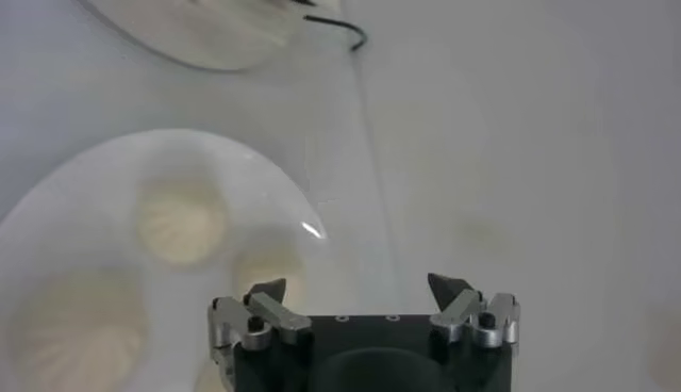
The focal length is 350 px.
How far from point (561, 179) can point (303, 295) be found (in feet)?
1.15

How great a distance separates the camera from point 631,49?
0.40 meters

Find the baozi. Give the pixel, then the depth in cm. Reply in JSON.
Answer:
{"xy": [180, 221], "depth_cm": 33.5}

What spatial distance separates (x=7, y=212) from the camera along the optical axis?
0.25 metres

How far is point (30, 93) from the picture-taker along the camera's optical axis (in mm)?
279

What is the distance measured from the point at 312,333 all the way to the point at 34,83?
31.1 centimetres

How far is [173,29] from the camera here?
0.31 metres

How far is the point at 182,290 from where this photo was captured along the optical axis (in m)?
0.32

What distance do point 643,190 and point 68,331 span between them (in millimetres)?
562

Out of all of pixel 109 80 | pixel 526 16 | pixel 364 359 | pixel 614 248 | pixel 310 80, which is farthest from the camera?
pixel 310 80

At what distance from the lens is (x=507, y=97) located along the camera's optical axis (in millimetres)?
478

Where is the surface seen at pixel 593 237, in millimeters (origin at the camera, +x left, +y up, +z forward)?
(-299, -41, 415)

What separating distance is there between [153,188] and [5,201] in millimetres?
99

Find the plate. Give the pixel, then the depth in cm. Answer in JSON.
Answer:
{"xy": [266, 181], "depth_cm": 40.8}

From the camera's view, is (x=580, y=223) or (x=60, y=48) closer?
(x=60, y=48)

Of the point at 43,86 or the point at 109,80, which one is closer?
the point at 43,86

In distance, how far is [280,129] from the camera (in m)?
0.49

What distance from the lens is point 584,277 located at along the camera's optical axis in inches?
16.53

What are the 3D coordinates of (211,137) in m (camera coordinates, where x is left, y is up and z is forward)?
(0.138, 0.068, 0.366)
